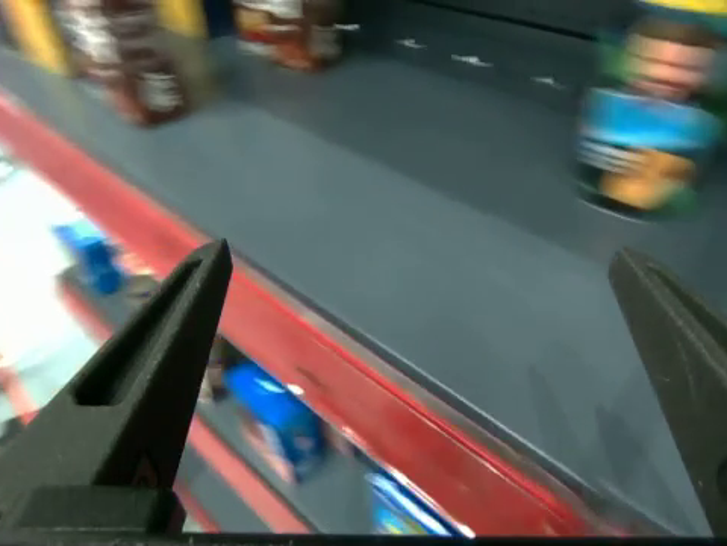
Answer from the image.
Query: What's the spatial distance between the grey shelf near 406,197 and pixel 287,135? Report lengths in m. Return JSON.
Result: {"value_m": 0.125}
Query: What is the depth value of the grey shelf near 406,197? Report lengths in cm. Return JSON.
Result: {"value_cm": 33.0}
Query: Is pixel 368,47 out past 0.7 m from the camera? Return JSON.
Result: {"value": false}
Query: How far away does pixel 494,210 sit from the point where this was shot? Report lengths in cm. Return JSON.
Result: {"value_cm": 31.9}
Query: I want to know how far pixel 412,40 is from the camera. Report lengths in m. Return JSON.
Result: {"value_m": 0.493}
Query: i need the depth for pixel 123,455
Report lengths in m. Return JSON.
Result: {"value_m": 0.072}
